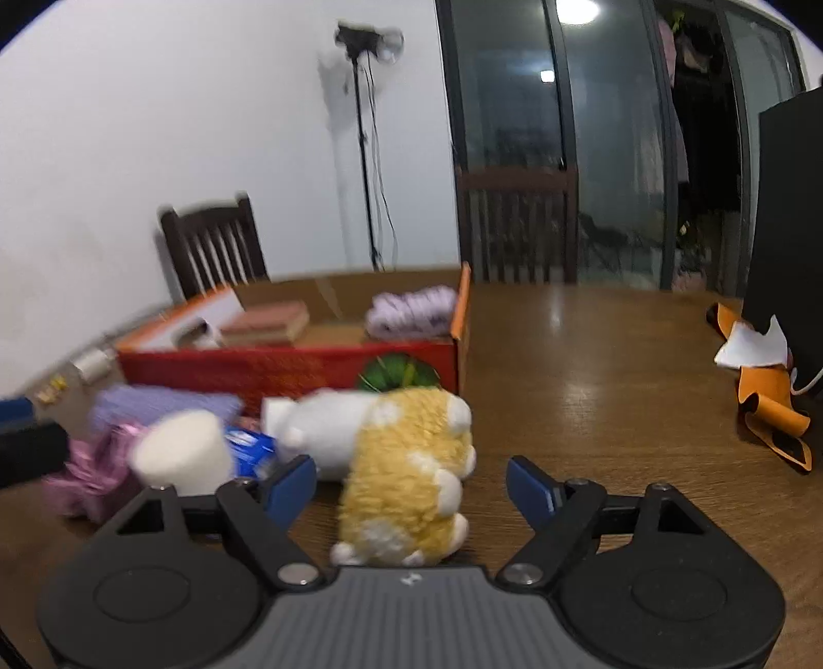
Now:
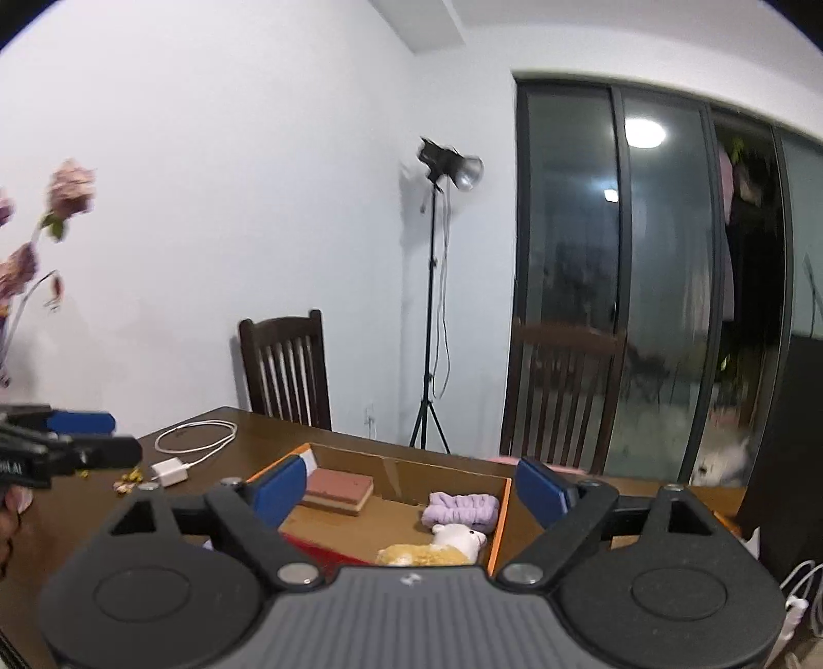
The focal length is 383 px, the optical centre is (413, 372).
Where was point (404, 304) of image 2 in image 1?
[340, 192]
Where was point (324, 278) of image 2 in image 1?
[249, 166]
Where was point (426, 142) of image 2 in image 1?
[342, 28]
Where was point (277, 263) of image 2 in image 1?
[197, 152]
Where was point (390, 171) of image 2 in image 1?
[308, 61]
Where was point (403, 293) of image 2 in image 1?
[337, 180]
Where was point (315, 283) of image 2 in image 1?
[240, 171]
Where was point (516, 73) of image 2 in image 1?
out of view
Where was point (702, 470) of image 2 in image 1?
hidden
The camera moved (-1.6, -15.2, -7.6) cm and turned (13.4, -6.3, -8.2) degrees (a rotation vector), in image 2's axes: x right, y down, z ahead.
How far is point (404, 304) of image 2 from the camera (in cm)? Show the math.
Same point in image 1: (340, 192)
Lens distortion: too large to triangulate
Estimated depth ~ 208.4 cm
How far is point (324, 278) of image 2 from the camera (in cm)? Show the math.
Same point in image 1: (249, 166)
Lens distortion: too large to triangulate
Estimated depth ~ 137.5 cm
